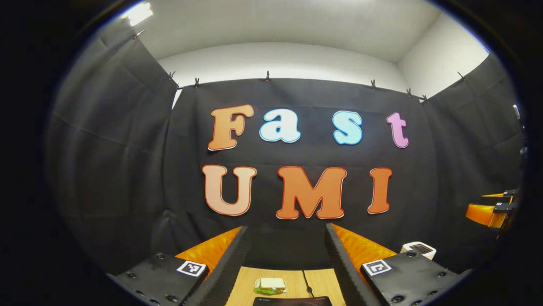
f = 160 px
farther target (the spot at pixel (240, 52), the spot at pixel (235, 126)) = the spot at pixel (240, 52)
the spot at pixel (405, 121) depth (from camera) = 78.6 cm
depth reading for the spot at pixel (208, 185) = 82.1 cm
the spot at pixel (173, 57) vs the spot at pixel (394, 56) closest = the spot at pixel (394, 56)
